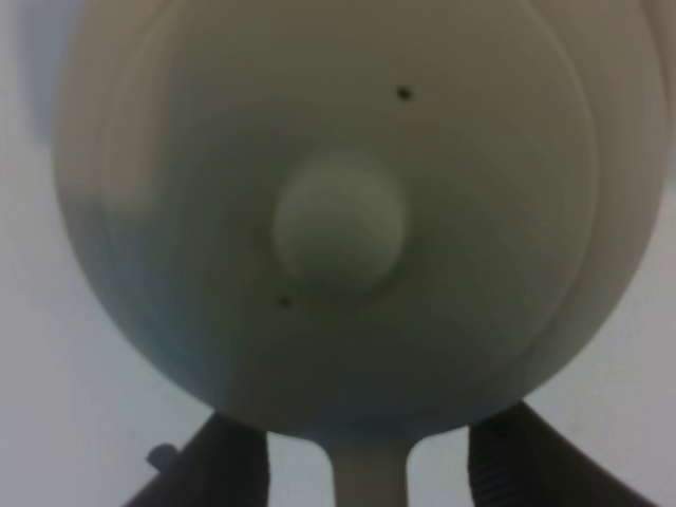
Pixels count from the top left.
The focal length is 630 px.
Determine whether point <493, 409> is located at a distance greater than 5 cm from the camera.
yes
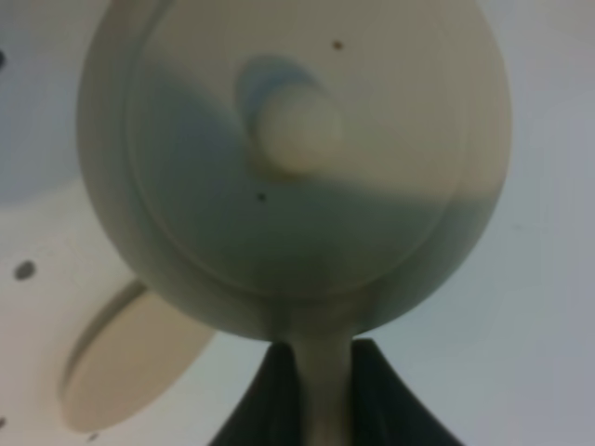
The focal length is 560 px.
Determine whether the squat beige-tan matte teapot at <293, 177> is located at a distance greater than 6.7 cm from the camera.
yes
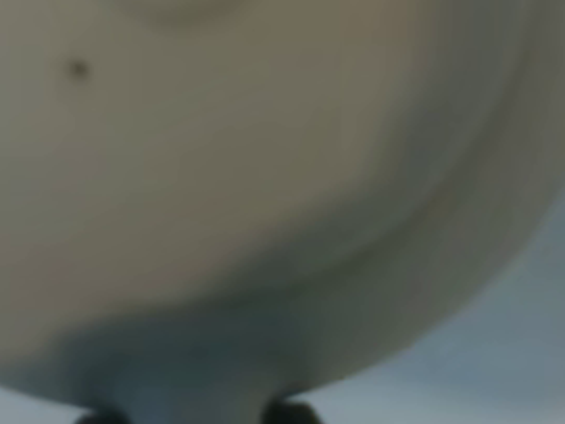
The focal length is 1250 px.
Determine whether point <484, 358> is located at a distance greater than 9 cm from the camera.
yes
